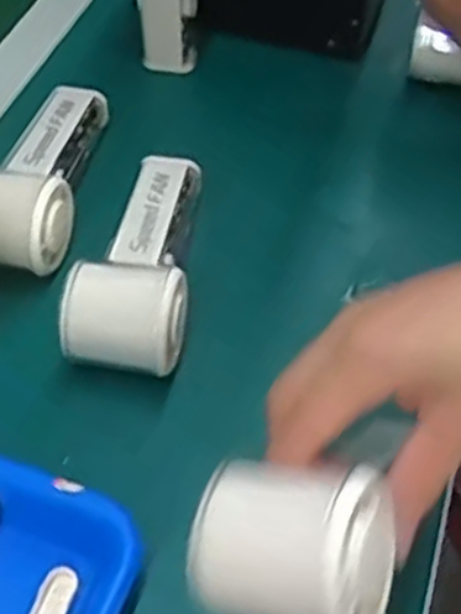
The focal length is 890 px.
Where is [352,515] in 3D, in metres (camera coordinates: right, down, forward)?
(0.042, 0.071, 0.307)

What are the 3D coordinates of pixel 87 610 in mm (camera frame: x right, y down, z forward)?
(-64, 134, 399)

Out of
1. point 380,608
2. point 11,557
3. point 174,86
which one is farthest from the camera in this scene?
point 174,86

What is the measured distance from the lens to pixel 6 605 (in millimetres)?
407

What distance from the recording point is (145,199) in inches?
20.55

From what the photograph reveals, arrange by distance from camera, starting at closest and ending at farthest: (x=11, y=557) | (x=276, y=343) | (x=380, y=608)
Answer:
(x=380, y=608)
(x=11, y=557)
(x=276, y=343)

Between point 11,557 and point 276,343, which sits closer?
point 11,557

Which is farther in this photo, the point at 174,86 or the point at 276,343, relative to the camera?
the point at 174,86

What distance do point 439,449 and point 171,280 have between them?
0.174 meters

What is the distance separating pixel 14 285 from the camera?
0.517 m

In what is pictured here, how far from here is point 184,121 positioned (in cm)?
62.8

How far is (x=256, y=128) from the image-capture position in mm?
632

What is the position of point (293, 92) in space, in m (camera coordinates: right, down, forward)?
(0.046, -0.158, 0.646)

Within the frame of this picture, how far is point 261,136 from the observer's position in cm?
62.7

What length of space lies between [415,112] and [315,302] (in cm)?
19.6

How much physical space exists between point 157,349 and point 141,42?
10.71 inches

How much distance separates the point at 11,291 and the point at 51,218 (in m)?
0.051

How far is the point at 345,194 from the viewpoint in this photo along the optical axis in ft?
1.892

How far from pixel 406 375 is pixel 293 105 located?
0.349 metres

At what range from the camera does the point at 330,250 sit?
54.6 cm

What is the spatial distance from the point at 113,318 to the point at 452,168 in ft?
0.978

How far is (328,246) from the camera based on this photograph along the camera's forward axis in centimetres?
54.6

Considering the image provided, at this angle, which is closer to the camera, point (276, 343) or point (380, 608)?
point (380, 608)
